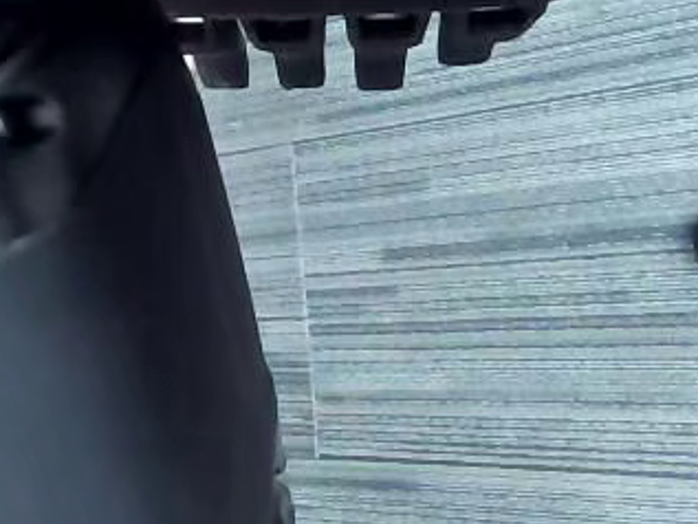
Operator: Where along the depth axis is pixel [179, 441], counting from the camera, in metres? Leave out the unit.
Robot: 0.063
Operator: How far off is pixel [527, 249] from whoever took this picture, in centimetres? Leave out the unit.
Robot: 59.7
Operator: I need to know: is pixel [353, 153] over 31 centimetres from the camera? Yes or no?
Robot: Yes.
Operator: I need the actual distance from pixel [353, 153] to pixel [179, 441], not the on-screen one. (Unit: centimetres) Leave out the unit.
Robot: 59.5
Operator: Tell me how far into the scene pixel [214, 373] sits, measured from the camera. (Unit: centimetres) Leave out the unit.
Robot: 6.6
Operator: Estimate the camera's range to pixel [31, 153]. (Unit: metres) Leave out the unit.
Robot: 0.045
